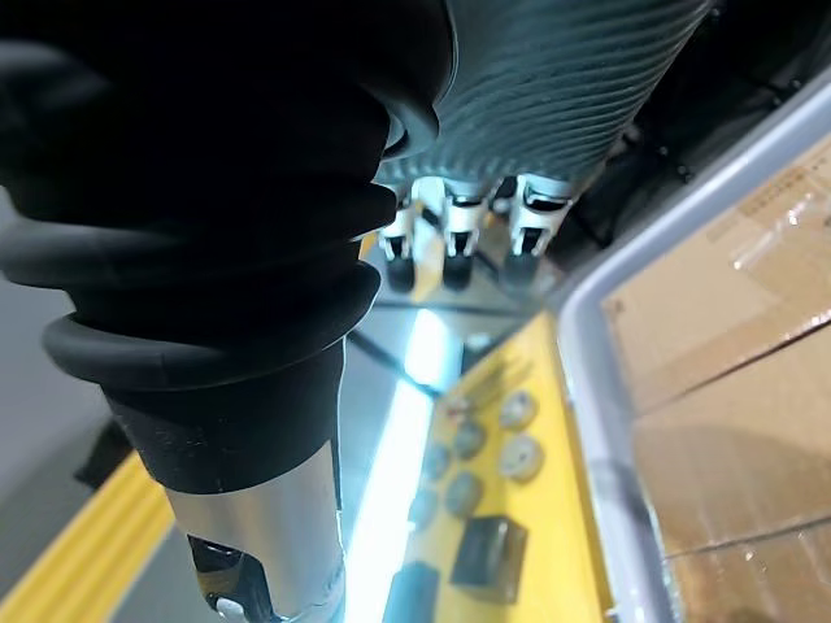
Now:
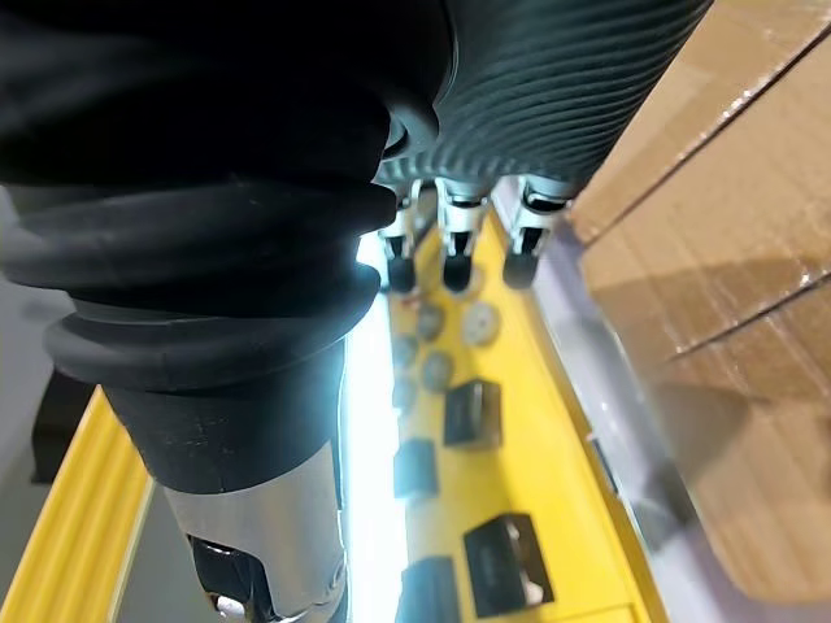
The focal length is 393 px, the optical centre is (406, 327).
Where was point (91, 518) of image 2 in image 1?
[118, 525]
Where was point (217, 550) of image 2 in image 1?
on the gripper
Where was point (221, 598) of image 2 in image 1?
on the gripper
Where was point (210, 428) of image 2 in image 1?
on the gripper
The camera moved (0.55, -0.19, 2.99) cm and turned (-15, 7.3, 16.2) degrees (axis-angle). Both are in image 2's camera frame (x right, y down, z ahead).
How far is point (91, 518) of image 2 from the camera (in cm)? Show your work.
Same point in image 1: (118, 525)
Lens distortion: small
Corrected for the turn = (118, 525) rotated by (15, -7.3, -16.2) degrees = (129, 496)
Disparity in x = 129 − 91 = 38 px
Pixels from centre = 129 − 406 = -277 px
Depth = (focal length × move right − pixels from centre × move ahead) ÷ disparity = (393 × 0.55 − (-277) × 2.99) ÷ 38 = (216.15 − (-828.23)) ÷ 38 = 1044.38 ÷ 38 = 27.5 cm
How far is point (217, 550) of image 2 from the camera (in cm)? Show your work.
Same point in image 1: it moves with the camera, so can't triangulate
Depth by eye ≈ 7.3 cm
